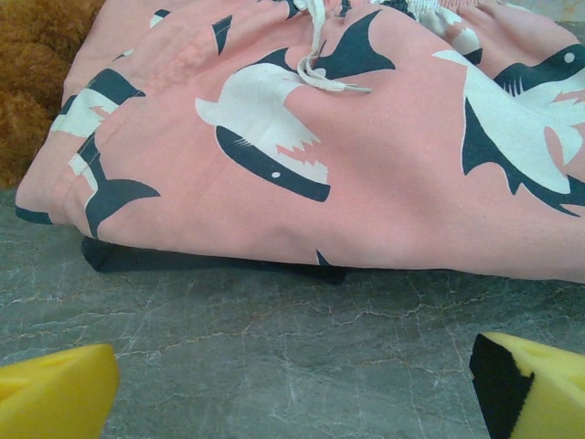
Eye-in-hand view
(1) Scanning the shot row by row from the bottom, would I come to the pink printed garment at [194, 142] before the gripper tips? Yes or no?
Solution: No.
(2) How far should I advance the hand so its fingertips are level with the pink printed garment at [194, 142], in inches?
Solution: Around 4.1in.
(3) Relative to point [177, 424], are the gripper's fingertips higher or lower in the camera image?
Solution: Higher.
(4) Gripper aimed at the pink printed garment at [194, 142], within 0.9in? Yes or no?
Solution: No.
